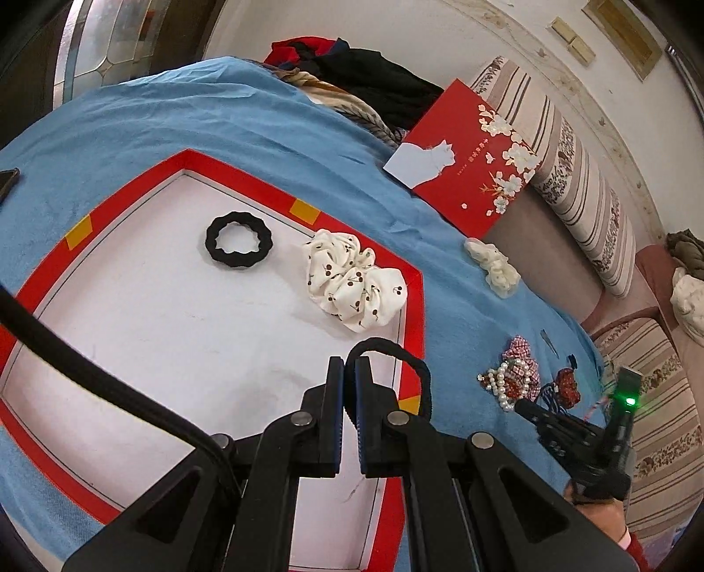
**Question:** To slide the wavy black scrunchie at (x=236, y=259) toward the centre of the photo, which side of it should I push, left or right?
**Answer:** left

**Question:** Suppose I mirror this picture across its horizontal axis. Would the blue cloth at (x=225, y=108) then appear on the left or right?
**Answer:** left

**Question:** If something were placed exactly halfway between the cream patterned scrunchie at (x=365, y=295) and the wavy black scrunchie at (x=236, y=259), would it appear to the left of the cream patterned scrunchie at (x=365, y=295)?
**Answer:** yes

